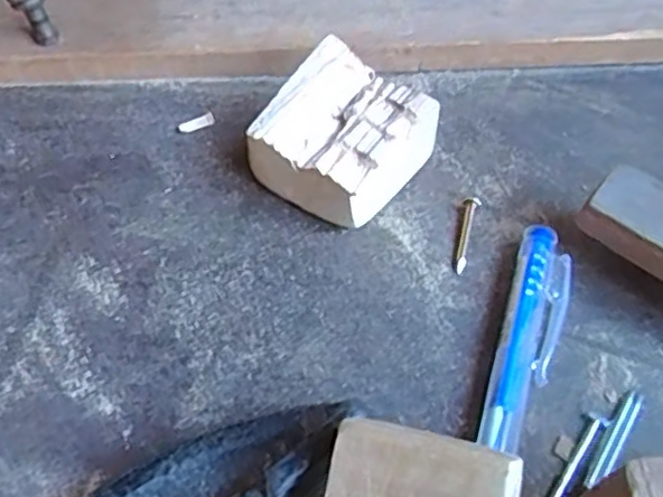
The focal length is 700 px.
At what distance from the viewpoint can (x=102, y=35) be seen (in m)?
0.230

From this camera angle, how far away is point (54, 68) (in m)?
0.227

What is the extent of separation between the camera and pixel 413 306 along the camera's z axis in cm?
18.3

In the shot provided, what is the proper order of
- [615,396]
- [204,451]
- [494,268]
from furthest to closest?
[494,268]
[615,396]
[204,451]

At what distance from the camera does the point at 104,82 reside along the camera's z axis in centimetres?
23.0

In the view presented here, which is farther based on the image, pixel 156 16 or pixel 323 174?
pixel 156 16

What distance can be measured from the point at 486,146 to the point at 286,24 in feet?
0.256

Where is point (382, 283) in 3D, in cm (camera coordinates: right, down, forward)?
(1.4, 0.9, 18.7)

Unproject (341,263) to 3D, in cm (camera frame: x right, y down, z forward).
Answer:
(0.3, 0.4, 19.0)

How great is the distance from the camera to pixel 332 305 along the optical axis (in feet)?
0.600

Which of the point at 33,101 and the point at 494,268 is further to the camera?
the point at 33,101

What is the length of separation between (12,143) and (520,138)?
15.7 cm

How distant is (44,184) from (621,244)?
6.40 inches

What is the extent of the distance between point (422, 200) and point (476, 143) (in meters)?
0.029

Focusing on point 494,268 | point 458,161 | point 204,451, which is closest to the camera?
point 204,451

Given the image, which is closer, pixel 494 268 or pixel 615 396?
pixel 615 396

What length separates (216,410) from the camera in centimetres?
16.7

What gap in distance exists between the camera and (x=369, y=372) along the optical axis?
0.565 feet

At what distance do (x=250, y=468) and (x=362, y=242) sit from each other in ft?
0.238

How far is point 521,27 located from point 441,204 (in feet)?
0.234

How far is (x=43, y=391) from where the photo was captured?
0.169m

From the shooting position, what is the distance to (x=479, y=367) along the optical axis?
6.76 inches

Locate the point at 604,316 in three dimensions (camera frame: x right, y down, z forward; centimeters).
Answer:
(7.0, 1.8, 18.0)
